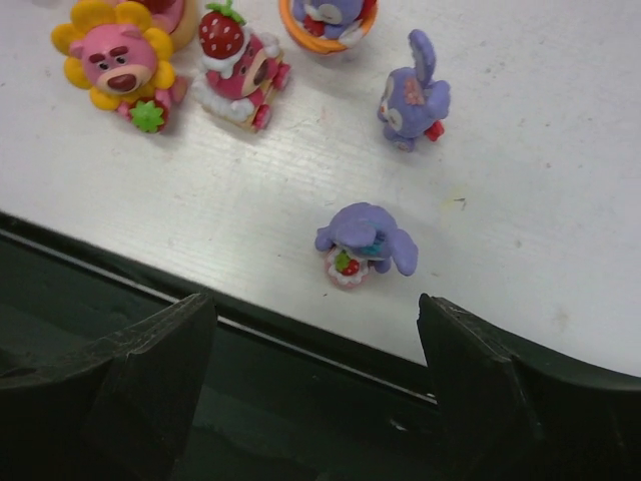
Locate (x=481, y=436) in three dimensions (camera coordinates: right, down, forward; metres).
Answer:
(0.040, 0.048, 0.095)

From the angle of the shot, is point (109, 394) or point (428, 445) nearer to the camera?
point (109, 394)

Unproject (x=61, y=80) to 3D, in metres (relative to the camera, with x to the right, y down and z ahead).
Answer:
(-0.162, -0.100, 0.245)

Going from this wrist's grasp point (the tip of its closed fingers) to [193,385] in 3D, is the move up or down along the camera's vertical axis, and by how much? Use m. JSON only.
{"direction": "down", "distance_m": 0.028}

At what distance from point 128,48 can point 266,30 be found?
0.289 ft

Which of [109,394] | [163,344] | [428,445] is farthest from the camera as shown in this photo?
[428,445]

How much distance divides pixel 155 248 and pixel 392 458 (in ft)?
0.645

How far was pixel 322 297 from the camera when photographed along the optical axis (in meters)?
0.245

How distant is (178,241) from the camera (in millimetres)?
245

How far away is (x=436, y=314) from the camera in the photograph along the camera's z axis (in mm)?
131

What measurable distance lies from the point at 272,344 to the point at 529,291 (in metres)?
0.164

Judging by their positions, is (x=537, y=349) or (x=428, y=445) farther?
(x=428, y=445)

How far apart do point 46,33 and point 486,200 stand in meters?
0.296

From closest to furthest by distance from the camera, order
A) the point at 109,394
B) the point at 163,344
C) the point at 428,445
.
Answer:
the point at 109,394 < the point at 163,344 < the point at 428,445

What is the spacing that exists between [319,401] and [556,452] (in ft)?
0.634

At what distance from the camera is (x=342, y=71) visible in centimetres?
24.7

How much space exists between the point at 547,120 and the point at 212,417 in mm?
280

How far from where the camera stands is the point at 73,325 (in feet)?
0.795

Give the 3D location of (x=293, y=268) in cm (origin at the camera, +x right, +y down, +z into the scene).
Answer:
(-1.5, 1.8, 24.5)

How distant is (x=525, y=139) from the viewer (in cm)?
24.7

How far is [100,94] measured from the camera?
0.212 meters

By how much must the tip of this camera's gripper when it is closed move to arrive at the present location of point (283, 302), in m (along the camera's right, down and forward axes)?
(-0.019, 0.020, 0.096)

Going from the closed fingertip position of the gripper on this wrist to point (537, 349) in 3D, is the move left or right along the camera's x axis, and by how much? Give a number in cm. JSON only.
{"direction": "right", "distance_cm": 5.4}

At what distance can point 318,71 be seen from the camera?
0.809 feet

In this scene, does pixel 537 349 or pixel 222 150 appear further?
pixel 222 150

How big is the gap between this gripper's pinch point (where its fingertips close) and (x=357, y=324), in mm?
105

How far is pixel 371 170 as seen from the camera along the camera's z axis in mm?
246
